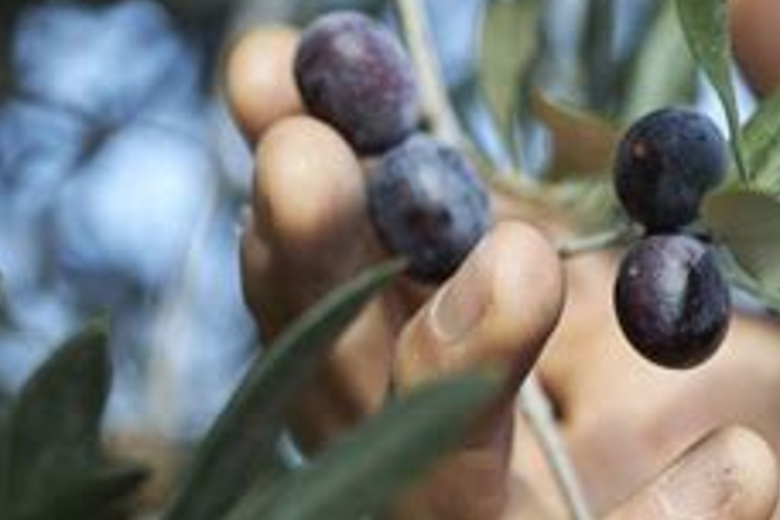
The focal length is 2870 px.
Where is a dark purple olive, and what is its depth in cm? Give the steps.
Position in the image: (357, 80)
Endpoints: (316, 22), (398, 141)
Size in the image = √((398 − 316)² + (141 − 22)²) = 145 px
Physical size ≈ 2.2 cm
Depth = focal length × physical size ÷ size in the image = 2870 × 2.2 ÷ 145 = 43.5 cm
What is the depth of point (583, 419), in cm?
58.3
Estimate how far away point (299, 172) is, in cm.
42.9
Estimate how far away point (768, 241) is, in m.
0.362
